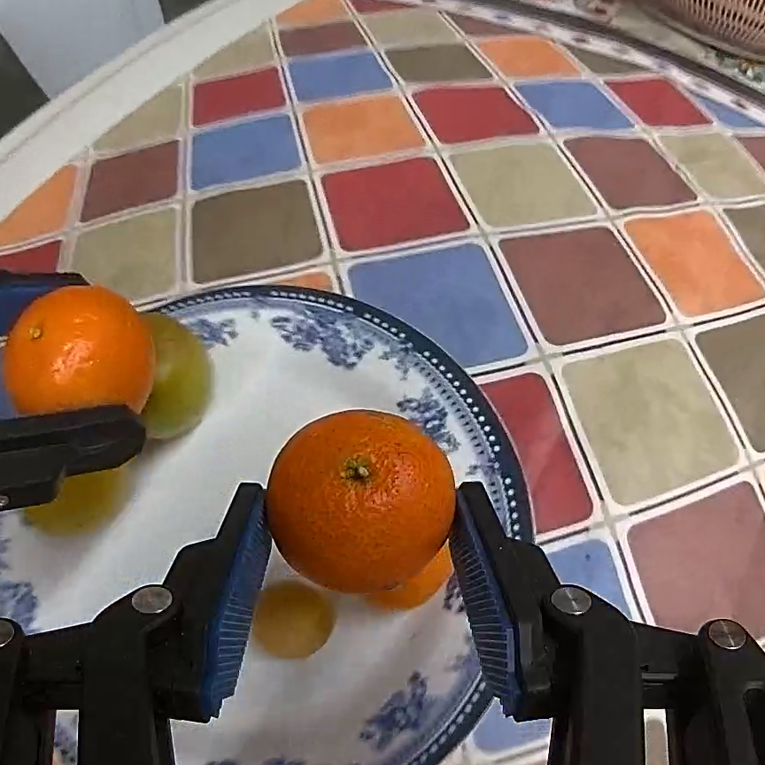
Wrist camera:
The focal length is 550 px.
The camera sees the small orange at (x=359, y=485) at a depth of 105 mm.
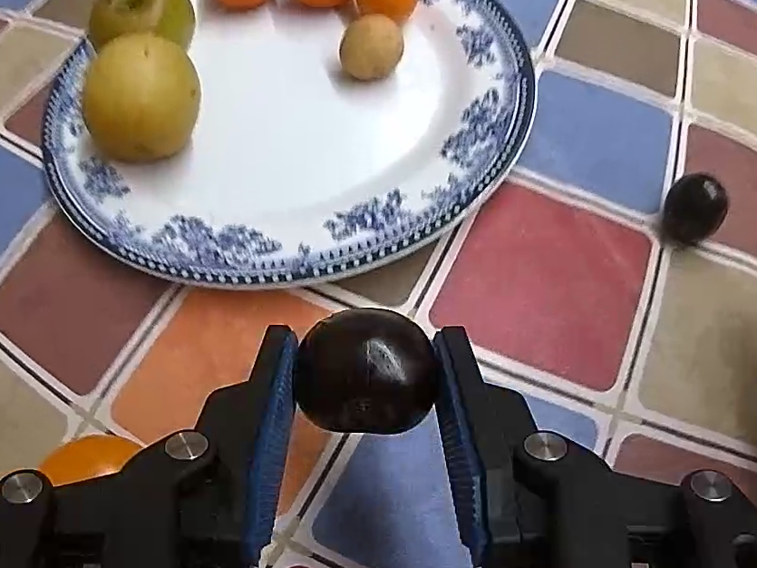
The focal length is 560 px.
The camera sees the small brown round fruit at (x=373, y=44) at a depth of 226 mm.
